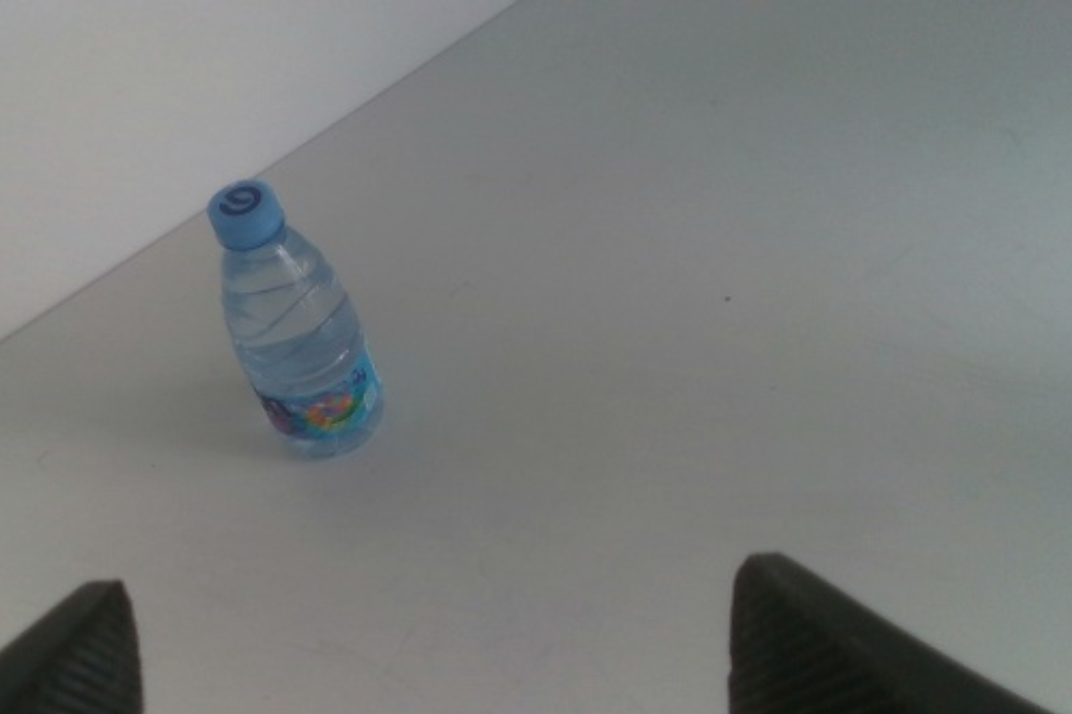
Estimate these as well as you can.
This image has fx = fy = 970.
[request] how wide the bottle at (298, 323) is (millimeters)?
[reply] 60 millimeters
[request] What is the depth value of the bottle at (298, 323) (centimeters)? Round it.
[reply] 47 centimeters
